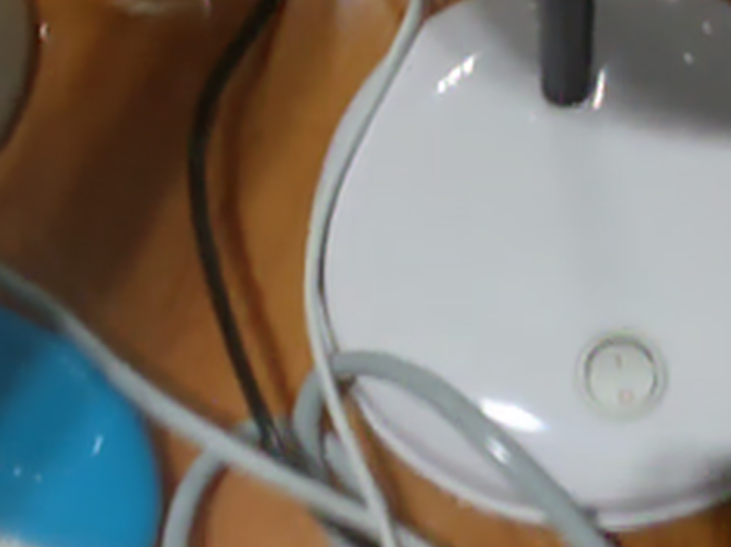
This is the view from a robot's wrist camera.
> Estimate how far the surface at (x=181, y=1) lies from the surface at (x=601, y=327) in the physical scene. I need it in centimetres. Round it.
16cm
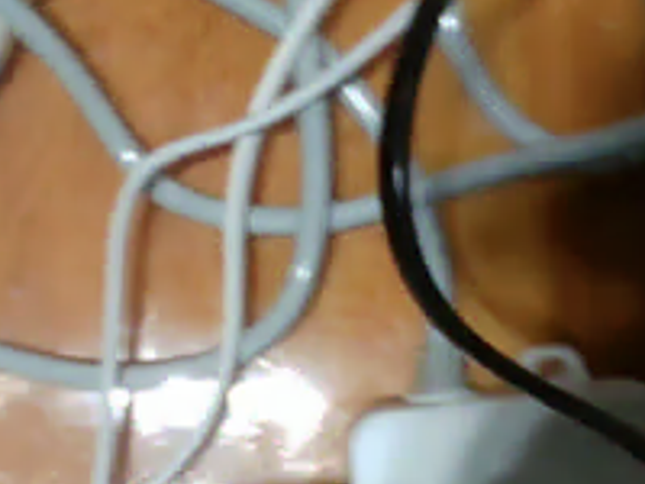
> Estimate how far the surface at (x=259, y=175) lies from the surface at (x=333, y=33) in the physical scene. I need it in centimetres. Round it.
4cm
